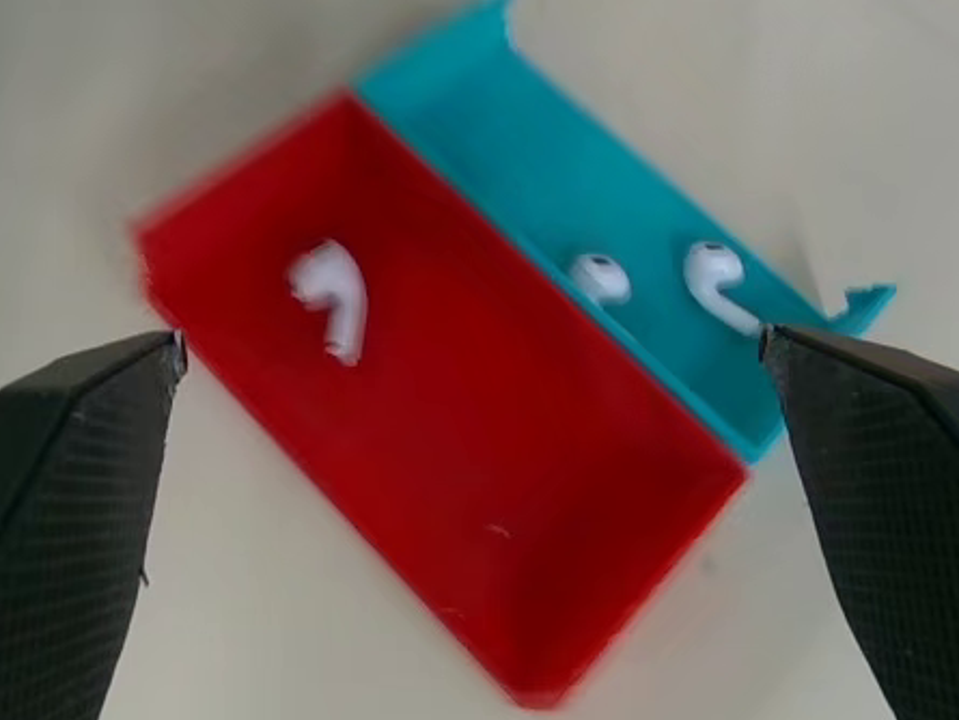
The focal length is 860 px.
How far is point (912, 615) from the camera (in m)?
0.07
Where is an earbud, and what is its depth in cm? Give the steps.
Position in the image: (714, 268)
Endpoints: (704, 243), (732, 329)
Span in pixels = √((732 - 704)² + (329 - 243)²) = 90 px
Real span ≈ 3.2 cm
Distance from the camera = focal length · real span / span in pixels = 860 · 3.2 / 90 = 30.6 cm
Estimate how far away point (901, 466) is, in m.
0.07
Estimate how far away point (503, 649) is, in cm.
22.3
